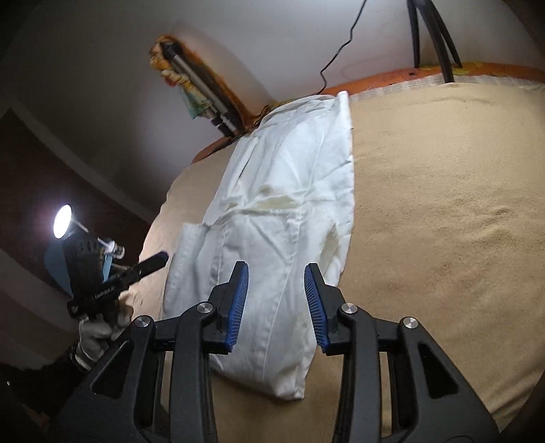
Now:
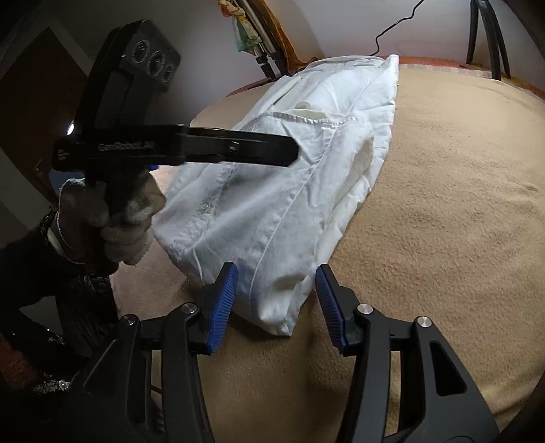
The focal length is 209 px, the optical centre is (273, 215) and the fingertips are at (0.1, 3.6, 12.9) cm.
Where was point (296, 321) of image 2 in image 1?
[305, 387]
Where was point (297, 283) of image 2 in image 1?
[296, 367]
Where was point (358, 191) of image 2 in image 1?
[331, 278]
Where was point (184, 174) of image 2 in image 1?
[177, 271]
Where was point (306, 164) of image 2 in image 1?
[281, 263]
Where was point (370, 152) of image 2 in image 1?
[335, 238]
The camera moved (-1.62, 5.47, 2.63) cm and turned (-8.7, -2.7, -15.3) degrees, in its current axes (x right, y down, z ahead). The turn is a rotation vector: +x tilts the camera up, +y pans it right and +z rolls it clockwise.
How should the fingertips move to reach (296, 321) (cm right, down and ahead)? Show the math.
Same point in image 1: (305, 387)
Lens distortion: too large to triangulate
Depth ~ 11.6 cm
Right of the camera ~ 1.5 cm
Down from the camera ~ 6.6 cm
From the fingertips = (right, down, depth) - fingertips = (1.5, 6.6, 11.6) - (0.1, 3.6, 12.9) = (1.4, 3.0, -1.3) cm
Between the fingers? no
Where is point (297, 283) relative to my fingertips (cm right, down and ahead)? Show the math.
Same point in image 1: (296, 367)
Lens distortion: too large to triangulate
Depth ~ 11.4 cm
Right of the camera ~ 1.4 cm
Down from the camera ~ 3.9 cm
From the fingertips = (right, down, depth) - fingertips = (1.4, 3.9, 11.4) - (0.1, 3.6, 12.9) = (1.3, 0.3, -1.5) cm
Between the fingers? yes
